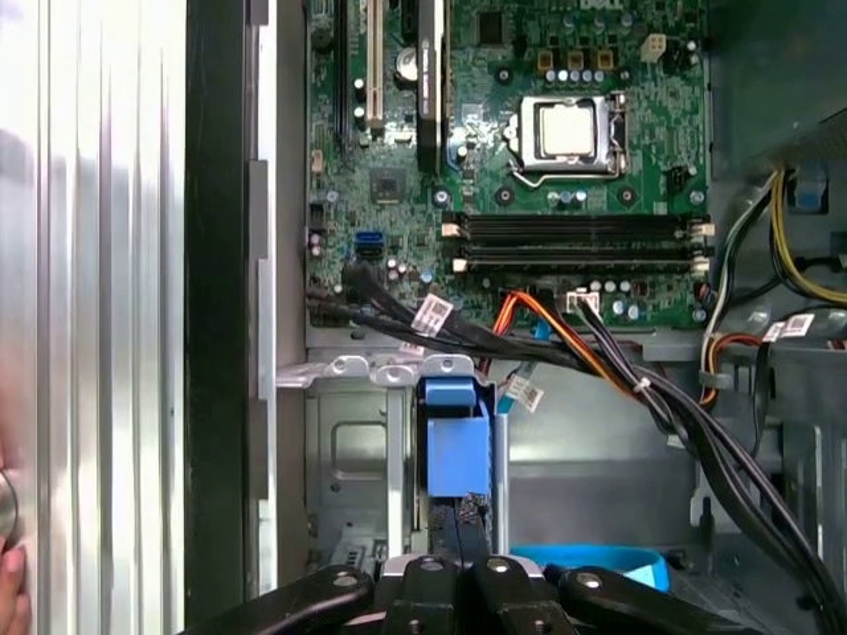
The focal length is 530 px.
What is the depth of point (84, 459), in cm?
33.3
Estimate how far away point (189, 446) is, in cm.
15.9
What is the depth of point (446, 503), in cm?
17.7
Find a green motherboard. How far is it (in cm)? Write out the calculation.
Pixel: (413, 185)
Edge pixels: (309, 164), (706, 164)
Span in the image = 706 - 309 = 397 px
Real span ≈ 24.4 cm
Depth = focal length * real span / span in the image = 530 * 24.4 / 397 = 32.6 cm
